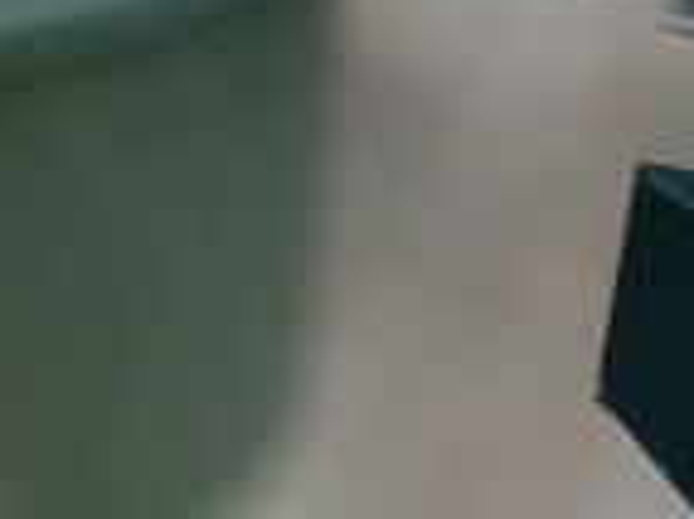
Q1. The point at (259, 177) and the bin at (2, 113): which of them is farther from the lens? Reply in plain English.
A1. The point at (259, 177) lies farther out.

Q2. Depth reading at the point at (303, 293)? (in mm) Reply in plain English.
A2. About 316 mm from the camera.

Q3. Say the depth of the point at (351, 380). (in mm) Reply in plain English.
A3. 370 mm, roughly.

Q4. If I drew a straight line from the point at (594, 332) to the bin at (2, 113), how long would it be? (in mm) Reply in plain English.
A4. About 249 mm, straight-line.

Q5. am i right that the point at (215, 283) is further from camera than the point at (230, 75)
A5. yep

